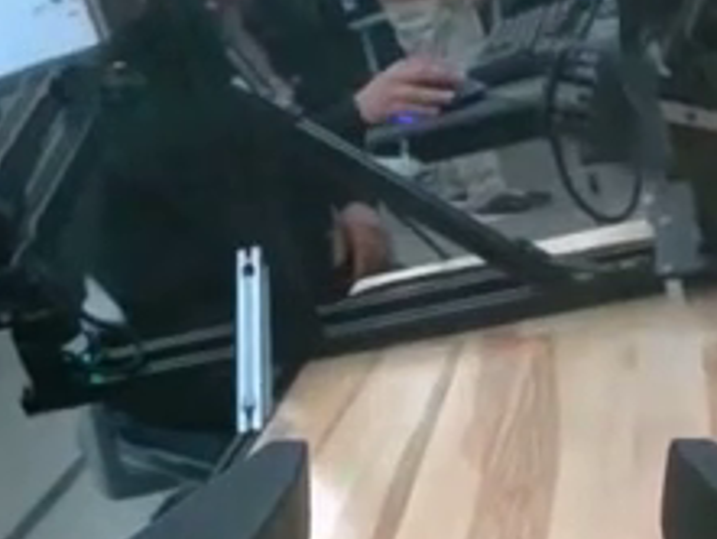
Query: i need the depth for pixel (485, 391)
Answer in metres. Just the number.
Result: 0.73
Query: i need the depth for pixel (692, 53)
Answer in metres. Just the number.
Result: 0.57
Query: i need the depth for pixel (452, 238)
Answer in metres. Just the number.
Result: 0.80
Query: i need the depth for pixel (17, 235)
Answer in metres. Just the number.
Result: 0.93
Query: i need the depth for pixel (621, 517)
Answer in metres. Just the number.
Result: 0.54
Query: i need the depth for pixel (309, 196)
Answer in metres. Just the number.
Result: 0.86
